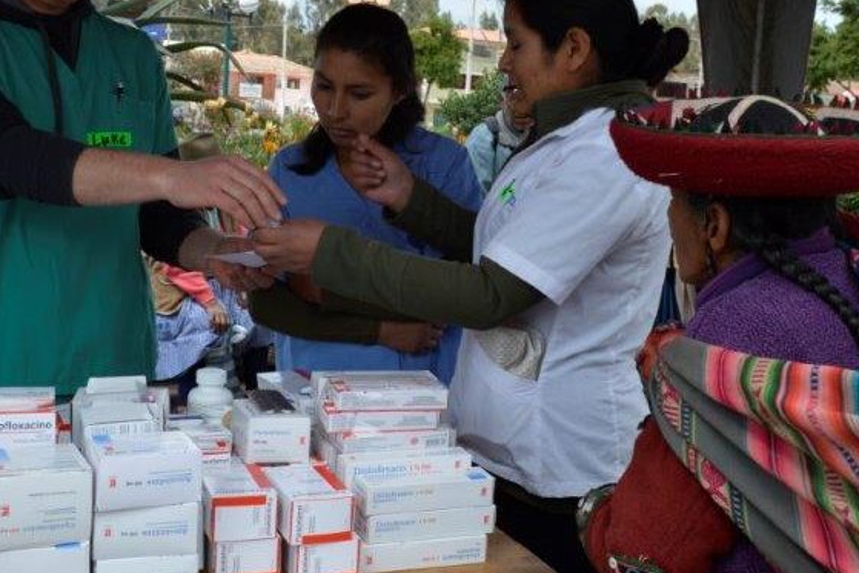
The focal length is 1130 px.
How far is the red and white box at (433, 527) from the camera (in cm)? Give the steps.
Endpoints: (358, 531), (494, 520)
True span ~ 22.0 cm
Span in the image = sqrt((494 - 358)**2 + (531 - 520)**2) = 136 px
Depth = focal length * true span / span in the image = 1130 * 22.0 / 136 = 182.8 cm
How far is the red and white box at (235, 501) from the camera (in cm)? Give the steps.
Endpoints: (235, 460), (235, 542)
True span ~ 12.3 cm
Span in the image = 542 - 460 = 82 px
Depth = focal length * true span / span in the image = 1130 * 12.3 / 82 = 169.5 cm
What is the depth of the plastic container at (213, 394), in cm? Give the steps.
Endpoints: (210, 366), (210, 422)
True span ~ 10.2 cm
Span in the image = 422 - 366 = 56 px
Depth = focal length * true span / span in the image = 1130 * 10.2 / 56 = 205.8 cm
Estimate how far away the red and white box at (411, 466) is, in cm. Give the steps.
Endpoints: (332, 470), (472, 462)
True span ~ 22.8 cm
Span in the image = sqrt((472 - 332)**2 + (470 - 462)**2) = 140 px
Depth = focal length * true span / span in the image = 1130 * 22.8 / 140 = 184.0 cm
